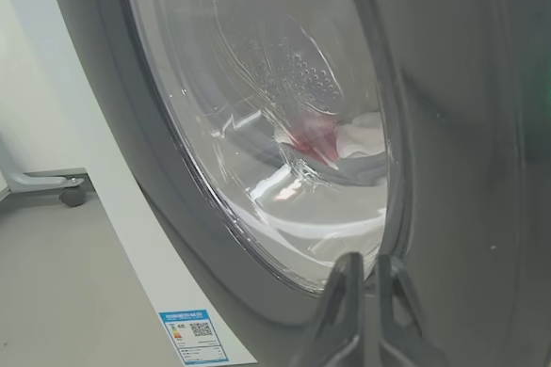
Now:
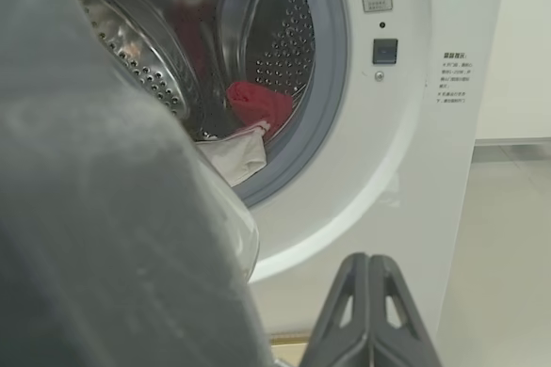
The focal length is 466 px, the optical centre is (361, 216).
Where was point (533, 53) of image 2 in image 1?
out of view
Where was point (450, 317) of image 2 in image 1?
out of view
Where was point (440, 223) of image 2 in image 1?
out of view
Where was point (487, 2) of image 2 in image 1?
out of view
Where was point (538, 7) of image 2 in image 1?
out of view
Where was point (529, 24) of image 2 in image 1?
out of view
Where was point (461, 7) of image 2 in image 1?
out of view
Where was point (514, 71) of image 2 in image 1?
out of view
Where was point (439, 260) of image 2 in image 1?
out of view
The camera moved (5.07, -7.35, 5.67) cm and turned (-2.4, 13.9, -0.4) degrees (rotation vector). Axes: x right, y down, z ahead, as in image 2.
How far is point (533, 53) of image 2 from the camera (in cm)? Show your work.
Match in image 1: out of view, so can't triangulate
Depth by eye ~ 99.5 cm
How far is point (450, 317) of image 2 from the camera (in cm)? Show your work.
Match in image 1: out of view, so can't triangulate
Depth by eye ~ 75.3 cm
